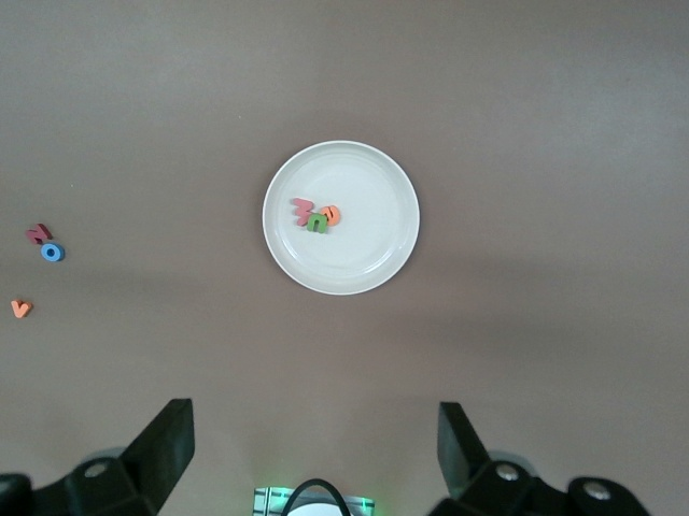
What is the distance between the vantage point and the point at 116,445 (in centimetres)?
64.9

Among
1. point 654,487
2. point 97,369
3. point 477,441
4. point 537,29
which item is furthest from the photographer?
point 654,487

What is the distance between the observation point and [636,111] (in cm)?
51.5

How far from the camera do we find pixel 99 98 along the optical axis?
0.511m

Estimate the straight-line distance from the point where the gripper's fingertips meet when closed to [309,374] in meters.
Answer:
0.466

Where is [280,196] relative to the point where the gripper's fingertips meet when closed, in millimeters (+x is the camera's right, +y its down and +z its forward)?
(-74, -141, 368)

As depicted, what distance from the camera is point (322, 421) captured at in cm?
63.6

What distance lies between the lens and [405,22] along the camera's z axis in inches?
19.24

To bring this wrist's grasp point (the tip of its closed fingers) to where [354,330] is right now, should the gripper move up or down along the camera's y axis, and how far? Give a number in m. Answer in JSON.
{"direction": "down", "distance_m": 0.041}

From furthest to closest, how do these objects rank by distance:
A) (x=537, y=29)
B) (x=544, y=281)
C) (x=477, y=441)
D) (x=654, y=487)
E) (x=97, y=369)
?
(x=654, y=487) > (x=97, y=369) > (x=544, y=281) > (x=537, y=29) > (x=477, y=441)

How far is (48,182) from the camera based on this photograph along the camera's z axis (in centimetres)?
53.8

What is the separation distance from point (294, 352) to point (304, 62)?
1.270 ft

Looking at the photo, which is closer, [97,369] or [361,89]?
[361,89]

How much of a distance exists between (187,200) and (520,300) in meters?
0.473

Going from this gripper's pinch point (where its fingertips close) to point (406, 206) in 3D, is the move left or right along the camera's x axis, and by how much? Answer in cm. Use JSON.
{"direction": "right", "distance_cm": 8.6}

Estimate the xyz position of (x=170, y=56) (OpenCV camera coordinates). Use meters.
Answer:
(-0.213, -0.245, 0.498)

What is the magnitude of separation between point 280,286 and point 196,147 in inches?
8.31

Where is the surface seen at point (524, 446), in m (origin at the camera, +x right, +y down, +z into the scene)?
(0.278, 0.293, 0.646)

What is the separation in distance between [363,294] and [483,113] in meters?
0.281

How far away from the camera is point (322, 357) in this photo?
0.607 meters

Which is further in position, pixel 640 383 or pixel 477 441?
pixel 640 383

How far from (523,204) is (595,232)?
0.109 metres

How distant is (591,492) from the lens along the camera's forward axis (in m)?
0.095

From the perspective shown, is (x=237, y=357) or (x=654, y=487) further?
(x=654, y=487)

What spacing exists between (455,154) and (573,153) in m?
0.151

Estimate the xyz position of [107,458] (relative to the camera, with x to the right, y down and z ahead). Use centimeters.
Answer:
(-6.6, 5.4, 11.3)

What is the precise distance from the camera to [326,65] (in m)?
0.501
